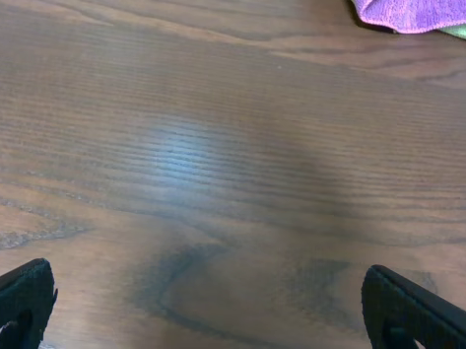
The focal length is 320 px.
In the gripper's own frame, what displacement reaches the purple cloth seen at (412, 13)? right 20.0 cm, up 8.2 cm, forward 27.4 cm
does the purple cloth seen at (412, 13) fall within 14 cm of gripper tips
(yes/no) no
